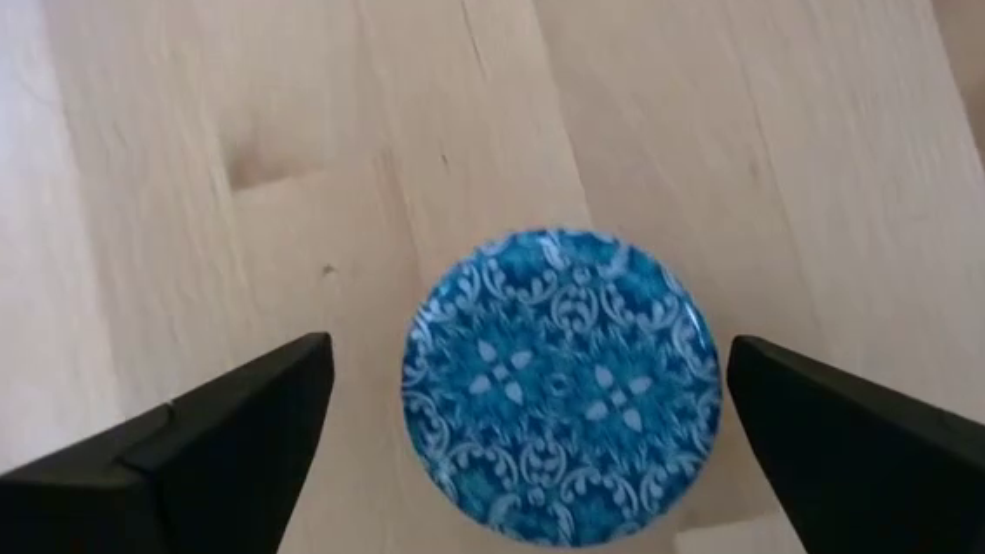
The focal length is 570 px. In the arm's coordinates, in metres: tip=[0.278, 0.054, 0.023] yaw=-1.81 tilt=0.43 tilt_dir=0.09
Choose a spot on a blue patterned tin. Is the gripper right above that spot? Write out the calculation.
Blue patterned tin: at (561, 410)
Going straight down, the gripper lands at: (540, 363)
Offset right in the image ≈ 0.004 m
Offset up in the image ≈ -0.008 m
Image right, in the arm's axes = (cos(yaw), sin(yaw)) = (cos(-1.81), sin(-1.81)) = (-0.237, -0.972)
Image up, in the arm's axes = (-sin(yaw), cos(yaw)) = (0.972, -0.237)
Move = offset right * image right + offset up * image up = 0.004 * (-0.237, -0.972) + (-0.008) * (0.972, -0.237) = (-0.009, -0.002) m
Goal = tip + move = (0.278, 0.054) + (-0.009, -0.002) = (0.269, 0.052) m
Length of the move = sqrt((-0.009)^2 + (-0.002)^2) = 0.009 m
Lined up (within 0.02 m)? 0.009 < 0.02, so yes
